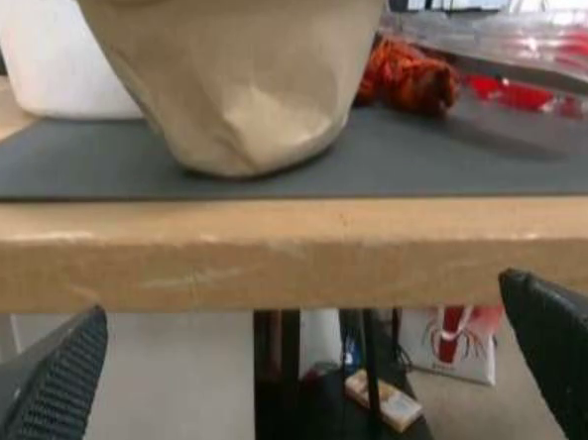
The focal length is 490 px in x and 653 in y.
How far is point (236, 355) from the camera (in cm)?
92.3
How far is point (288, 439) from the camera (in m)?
1.109
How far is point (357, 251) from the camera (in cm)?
16.3
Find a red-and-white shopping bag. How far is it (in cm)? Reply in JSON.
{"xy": [446, 340], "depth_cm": 139.1}
